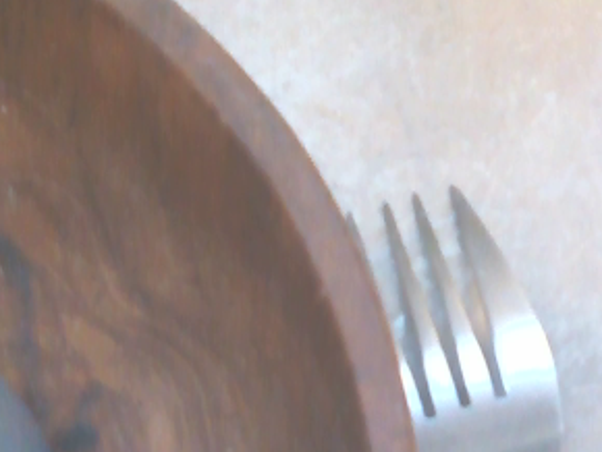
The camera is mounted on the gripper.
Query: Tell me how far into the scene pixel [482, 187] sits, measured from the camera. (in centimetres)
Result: It's 21.7 cm away.
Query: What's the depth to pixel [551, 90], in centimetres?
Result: I'd estimate 21.9 cm.
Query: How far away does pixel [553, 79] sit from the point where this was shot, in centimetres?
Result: Approximately 21.9 cm.
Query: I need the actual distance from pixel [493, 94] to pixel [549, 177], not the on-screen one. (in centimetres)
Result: Approximately 1.8 cm.
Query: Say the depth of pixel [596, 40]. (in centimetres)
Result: The camera is 22.0 cm from pixel [596, 40].
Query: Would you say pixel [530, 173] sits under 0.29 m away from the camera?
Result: Yes.
